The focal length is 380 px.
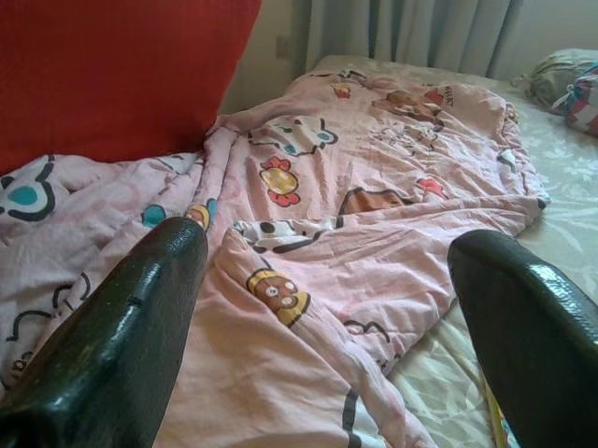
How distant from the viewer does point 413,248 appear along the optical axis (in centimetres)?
50.7

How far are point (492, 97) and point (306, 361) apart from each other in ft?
3.03

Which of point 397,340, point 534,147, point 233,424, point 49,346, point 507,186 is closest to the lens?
point 49,346

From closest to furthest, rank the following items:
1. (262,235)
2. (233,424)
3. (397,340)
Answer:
(233,424) → (397,340) → (262,235)

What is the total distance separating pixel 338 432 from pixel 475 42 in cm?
144.8

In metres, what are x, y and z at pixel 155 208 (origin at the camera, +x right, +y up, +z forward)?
(-0.182, 0.020, 0.471)

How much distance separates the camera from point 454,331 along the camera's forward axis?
470 mm

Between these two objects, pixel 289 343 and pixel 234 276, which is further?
pixel 234 276

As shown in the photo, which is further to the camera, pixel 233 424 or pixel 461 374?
pixel 461 374

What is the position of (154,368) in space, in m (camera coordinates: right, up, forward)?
(-0.027, -0.026, 0.069)

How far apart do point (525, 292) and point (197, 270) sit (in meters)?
0.07

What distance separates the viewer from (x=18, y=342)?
35.4cm

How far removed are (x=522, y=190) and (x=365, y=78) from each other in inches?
24.06

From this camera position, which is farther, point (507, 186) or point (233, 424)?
point (507, 186)

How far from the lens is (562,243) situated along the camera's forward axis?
638 millimetres

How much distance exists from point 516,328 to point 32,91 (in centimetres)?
49.3

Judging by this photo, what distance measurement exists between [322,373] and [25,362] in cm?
27.8

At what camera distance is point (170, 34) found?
52.4 centimetres

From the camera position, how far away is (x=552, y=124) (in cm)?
105.4

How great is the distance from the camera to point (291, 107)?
0.91m

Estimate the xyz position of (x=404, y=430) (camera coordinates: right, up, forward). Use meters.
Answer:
(0.091, -0.183, 0.331)

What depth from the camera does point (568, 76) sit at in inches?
42.02

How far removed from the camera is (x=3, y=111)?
38.7 cm
